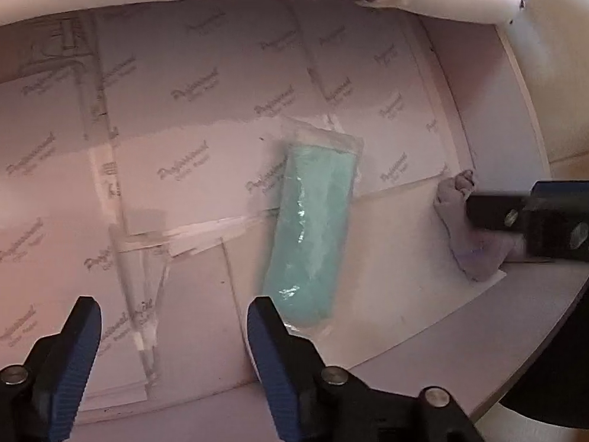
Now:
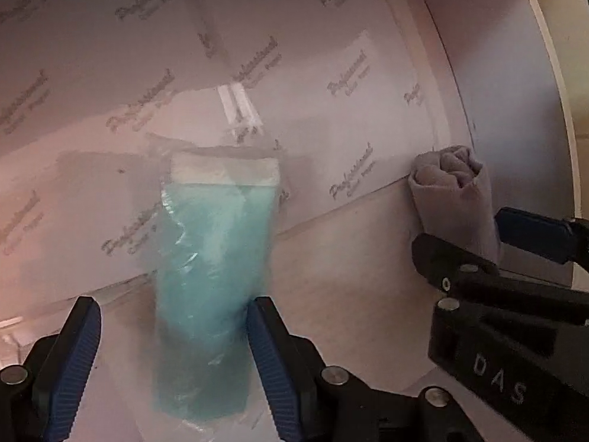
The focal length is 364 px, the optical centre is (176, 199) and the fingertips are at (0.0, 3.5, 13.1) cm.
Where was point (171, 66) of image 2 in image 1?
[292, 83]
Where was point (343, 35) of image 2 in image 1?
[389, 81]
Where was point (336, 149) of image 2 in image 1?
[384, 151]
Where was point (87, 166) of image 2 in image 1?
[241, 131]
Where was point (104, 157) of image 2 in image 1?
[252, 127]
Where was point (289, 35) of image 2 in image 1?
[357, 77]
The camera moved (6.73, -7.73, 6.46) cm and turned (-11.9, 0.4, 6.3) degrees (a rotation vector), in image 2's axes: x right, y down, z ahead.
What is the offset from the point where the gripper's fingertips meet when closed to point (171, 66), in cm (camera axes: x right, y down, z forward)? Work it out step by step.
In image 1: (292, 83)
Lens distortion: too large to triangulate
Depth by eye ≈ 13.8 cm
Right of the camera ≈ -0.2 cm
Down from the camera ≈ -5.3 cm
From the fingertips = (right, down, depth) - fingertips = (-0.2, -5.3, 13.8) - (0.0, 3.5, 13.1) = (-0.2, -8.8, 0.7) cm
Between the fingers? no
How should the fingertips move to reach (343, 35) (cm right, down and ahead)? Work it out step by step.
In image 1: (389, 81)
Lens distortion: too large to triangulate
Depth by eye ≈ 14.8 cm
Right of the camera ≈ 8.0 cm
Down from the camera ≈ -7.8 cm
From the fingertips = (right, down, depth) - fingertips = (8.0, -7.8, 14.8) - (0.0, 3.5, 13.1) = (8.0, -11.3, 1.7) cm
Between the fingers? no
